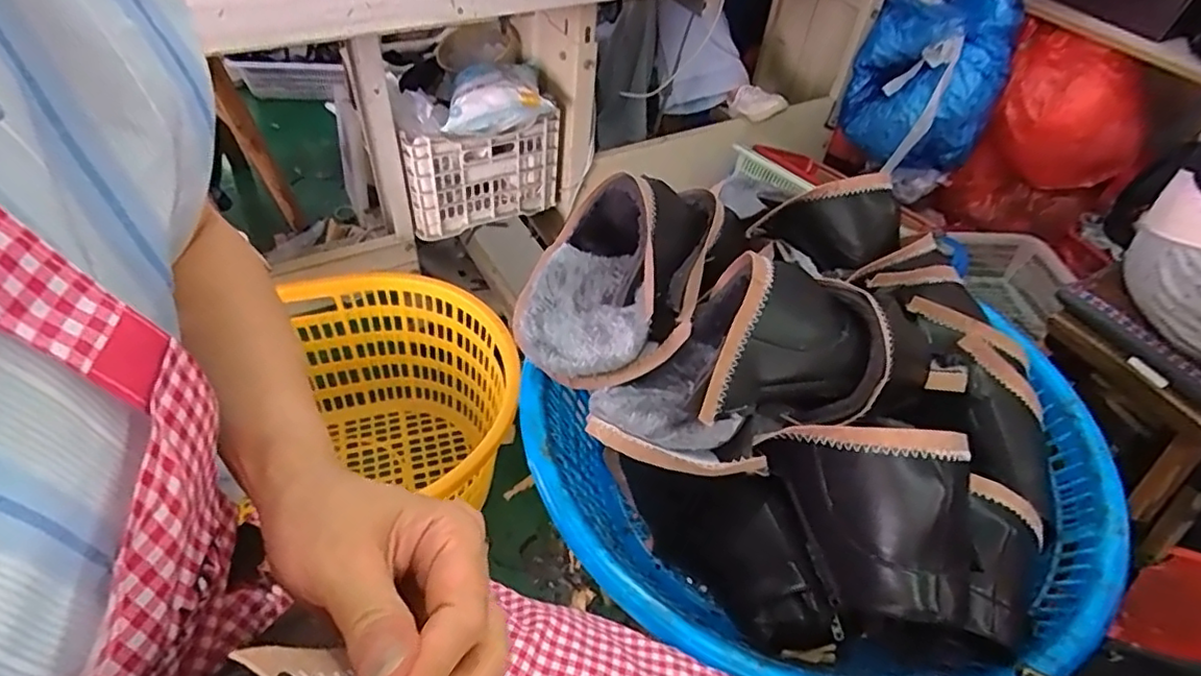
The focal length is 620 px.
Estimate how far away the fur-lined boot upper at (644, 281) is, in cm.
61.5
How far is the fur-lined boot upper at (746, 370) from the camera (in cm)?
50.5
